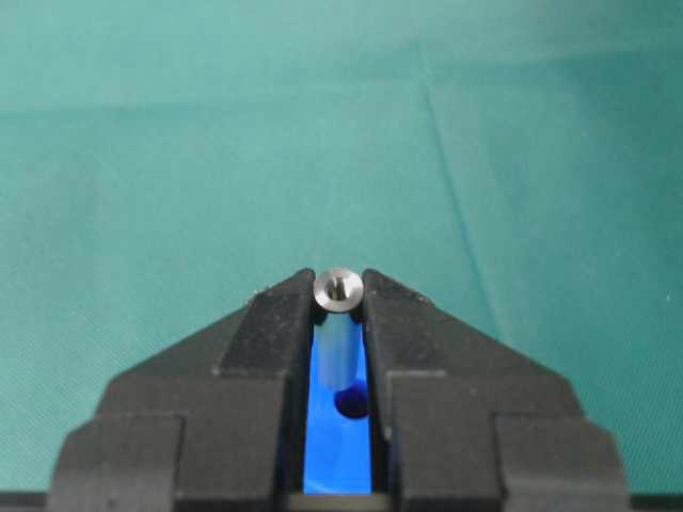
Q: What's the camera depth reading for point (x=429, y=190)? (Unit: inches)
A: 12.2
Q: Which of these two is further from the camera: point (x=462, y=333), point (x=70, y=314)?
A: point (x=70, y=314)
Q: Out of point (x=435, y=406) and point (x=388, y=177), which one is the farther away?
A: point (x=388, y=177)
